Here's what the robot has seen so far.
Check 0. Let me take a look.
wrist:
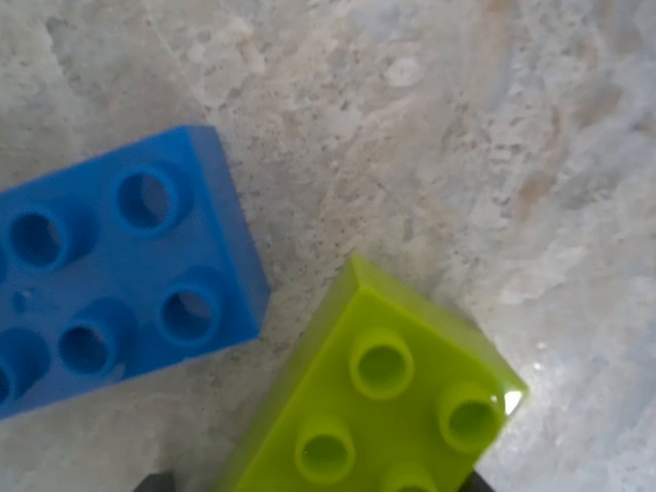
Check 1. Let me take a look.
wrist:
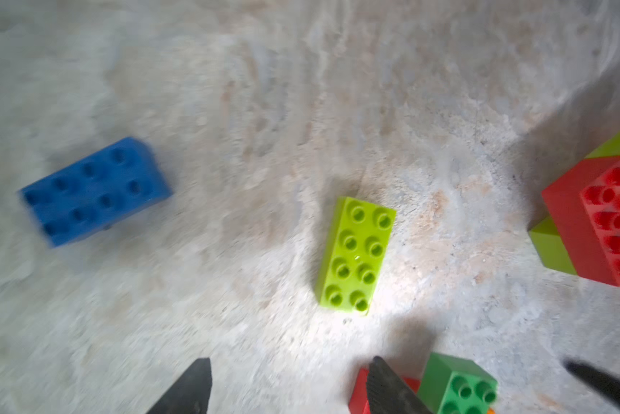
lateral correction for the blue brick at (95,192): Left 95 millimetres
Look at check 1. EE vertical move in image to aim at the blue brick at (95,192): Up
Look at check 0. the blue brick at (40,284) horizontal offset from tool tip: Left 40 millimetres
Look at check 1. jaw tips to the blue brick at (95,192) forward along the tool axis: 51 millimetres
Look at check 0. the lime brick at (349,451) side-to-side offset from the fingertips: Right 5 millimetres
